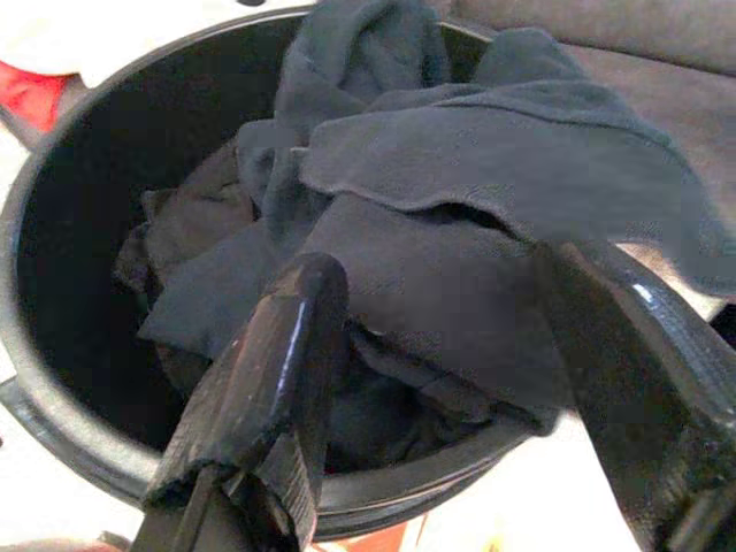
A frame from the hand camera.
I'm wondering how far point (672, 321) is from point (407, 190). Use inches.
Approx. 4 in

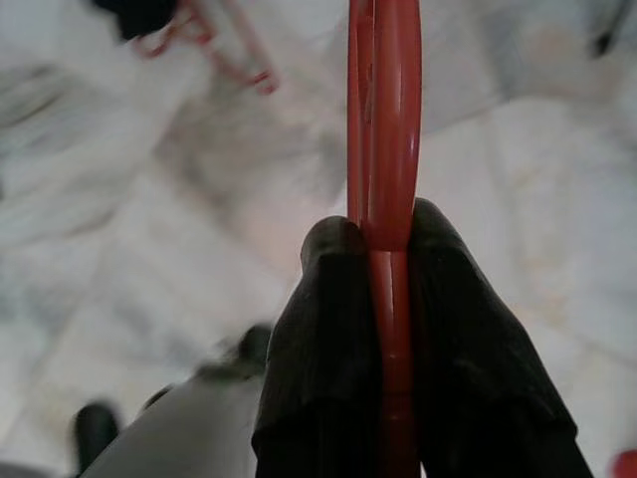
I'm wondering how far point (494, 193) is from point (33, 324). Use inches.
Approx. 32 in

